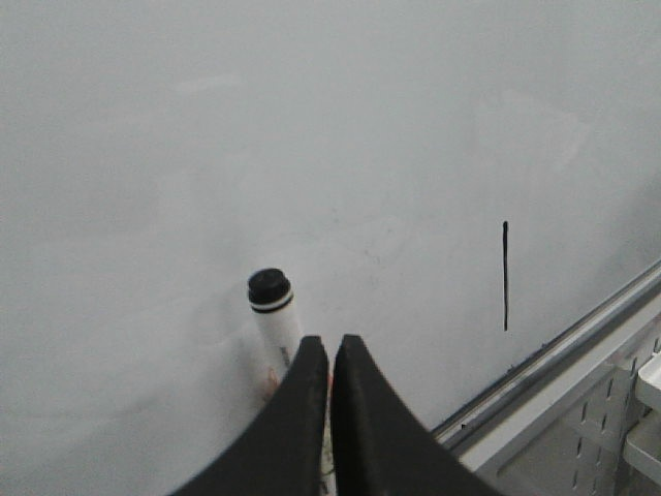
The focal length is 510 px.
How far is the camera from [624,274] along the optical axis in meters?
0.385

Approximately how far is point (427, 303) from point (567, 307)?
0.479 feet

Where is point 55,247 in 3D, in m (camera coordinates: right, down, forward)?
(-0.078, 0.006, 0.145)

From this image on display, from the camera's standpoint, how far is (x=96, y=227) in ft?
0.492

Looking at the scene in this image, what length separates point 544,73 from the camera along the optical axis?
0.828 ft

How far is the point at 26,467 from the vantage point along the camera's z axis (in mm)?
160

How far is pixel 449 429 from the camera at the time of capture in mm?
299

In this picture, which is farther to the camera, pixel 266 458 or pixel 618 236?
pixel 618 236

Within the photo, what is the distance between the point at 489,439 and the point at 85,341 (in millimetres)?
280

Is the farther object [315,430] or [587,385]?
[587,385]

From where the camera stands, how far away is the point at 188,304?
0.175 metres

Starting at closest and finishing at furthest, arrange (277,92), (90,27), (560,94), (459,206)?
(90,27)
(277,92)
(459,206)
(560,94)

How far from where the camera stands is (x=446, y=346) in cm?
27.4

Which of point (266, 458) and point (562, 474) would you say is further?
point (562, 474)

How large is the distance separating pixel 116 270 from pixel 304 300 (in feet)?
0.245

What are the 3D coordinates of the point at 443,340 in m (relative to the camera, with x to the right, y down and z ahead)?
(0.060, 0.060, 0.270)

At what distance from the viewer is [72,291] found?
0.151 meters

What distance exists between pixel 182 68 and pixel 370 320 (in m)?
0.135

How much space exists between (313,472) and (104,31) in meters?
0.123

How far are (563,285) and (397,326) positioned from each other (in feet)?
0.486

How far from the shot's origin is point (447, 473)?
0.066 meters

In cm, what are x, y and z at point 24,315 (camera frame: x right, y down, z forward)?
(-8.7, 2.5, 14.6)

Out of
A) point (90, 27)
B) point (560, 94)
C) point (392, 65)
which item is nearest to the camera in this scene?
point (90, 27)
